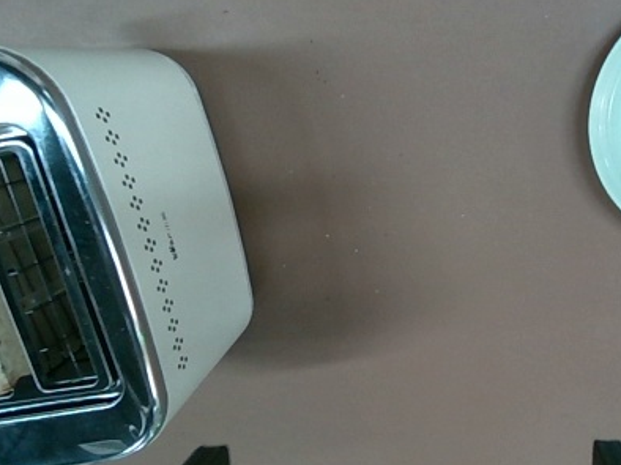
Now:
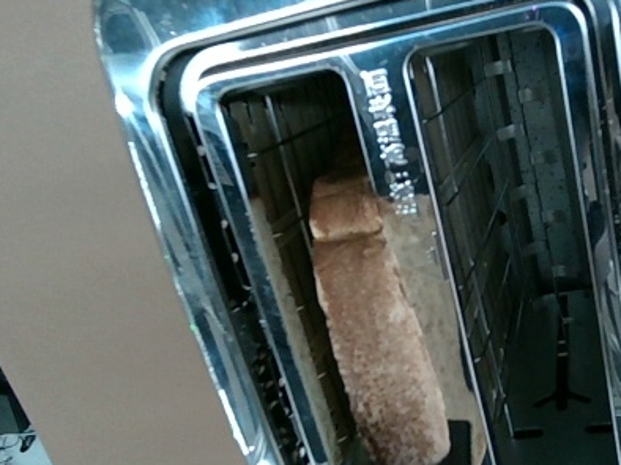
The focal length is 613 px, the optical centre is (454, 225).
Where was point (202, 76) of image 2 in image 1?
out of view
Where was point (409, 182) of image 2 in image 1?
out of view
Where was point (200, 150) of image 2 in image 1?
out of view
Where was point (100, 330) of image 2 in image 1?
out of view
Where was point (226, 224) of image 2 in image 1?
out of view
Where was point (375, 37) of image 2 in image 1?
out of view
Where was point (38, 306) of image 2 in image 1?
out of view
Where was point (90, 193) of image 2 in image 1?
out of view
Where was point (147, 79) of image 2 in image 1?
out of view
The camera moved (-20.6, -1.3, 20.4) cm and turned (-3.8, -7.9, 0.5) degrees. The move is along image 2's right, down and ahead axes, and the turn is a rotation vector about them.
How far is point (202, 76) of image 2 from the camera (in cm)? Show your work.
In image 1: out of view, so can't triangulate
Estimated depth ≈ 15.2 cm
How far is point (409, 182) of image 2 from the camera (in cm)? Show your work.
In image 1: out of view, so can't triangulate
Estimated depth ≈ 15.4 cm
